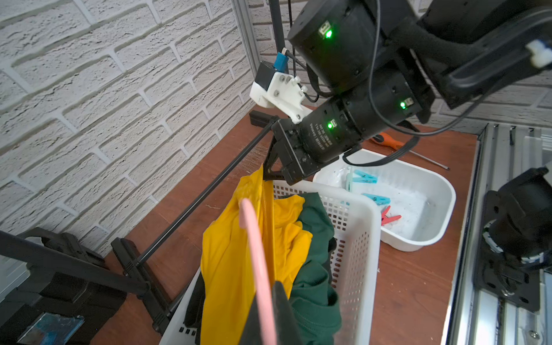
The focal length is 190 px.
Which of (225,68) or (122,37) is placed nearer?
(122,37)

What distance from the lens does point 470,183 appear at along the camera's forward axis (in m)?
0.444

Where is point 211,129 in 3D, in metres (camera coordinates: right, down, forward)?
(-0.243, -0.149, 0.726)

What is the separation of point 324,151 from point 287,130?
0.049 meters

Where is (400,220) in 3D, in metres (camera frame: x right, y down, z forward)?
(0.265, 0.097, 0.420)

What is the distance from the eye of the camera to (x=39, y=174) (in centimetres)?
40.8

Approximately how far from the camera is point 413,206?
0.434 metres

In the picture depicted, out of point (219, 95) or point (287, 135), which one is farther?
point (219, 95)

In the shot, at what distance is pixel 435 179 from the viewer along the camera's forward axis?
0.401 m

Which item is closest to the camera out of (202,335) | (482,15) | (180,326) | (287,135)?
(482,15)

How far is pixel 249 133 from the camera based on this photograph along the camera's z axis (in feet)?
2.395

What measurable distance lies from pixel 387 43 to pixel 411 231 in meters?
0.377

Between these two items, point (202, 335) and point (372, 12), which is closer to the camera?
point (372, 12)

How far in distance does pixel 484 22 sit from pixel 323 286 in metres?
0.279

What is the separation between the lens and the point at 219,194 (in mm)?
576

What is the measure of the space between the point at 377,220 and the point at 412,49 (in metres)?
0.244

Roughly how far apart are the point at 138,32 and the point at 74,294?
1.804 feet

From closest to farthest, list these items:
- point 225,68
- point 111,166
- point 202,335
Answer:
point 202,335, point 111,166, point 225,68

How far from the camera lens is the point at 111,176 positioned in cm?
51.4

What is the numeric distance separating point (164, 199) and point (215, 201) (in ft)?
0.608

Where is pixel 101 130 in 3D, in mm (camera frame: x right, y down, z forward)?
(-433, -97, 473)

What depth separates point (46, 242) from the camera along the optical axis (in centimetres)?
38.5

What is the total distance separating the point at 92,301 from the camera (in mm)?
365
